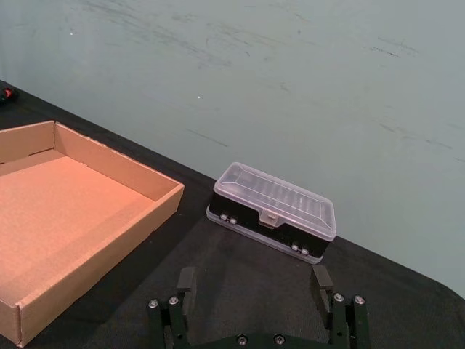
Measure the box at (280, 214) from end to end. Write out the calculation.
Actual span ≈ 15.4 cm
Edge pixels: (214, 187), (334, 237)
Span in the image = sqrt((334 - 214)^2 + (237 - 187)^2) = 130 px
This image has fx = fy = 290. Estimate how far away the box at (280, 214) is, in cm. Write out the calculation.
Distance from the camera = focal length * actual span / span in the image = 290 * 15.4 / 130 = 34.4 cm
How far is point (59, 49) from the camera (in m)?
0.776
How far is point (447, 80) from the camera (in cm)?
52.1
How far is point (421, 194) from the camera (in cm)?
60.5
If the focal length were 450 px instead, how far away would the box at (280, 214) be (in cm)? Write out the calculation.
Distance from the camera = focal length * actual span / span in the image = 450 * 15.4 / 130 = 53.3 cm
